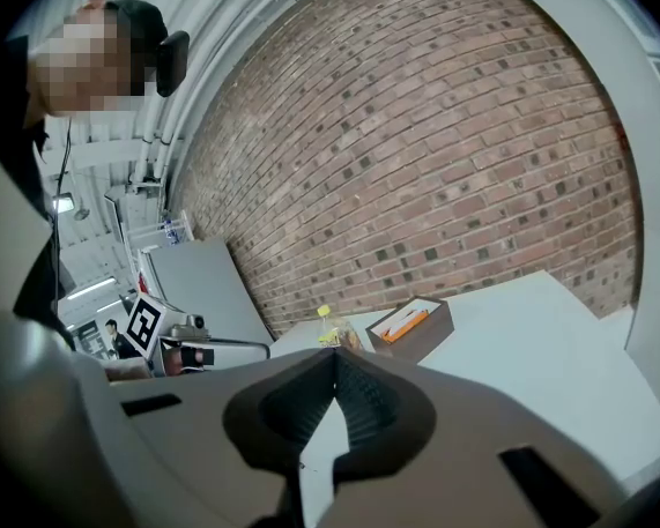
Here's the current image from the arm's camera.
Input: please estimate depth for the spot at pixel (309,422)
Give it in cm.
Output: Somewhere near 8.0 cm.
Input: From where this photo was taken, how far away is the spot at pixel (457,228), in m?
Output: 0.499 m from the camera.
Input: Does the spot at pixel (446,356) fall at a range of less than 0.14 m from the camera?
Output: nope
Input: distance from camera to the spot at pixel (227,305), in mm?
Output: Its depth is about 1041 mm.
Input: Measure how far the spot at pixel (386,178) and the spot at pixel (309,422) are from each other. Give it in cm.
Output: The distance is about 66.4 cm.
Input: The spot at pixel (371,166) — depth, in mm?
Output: Close to 581 mm.
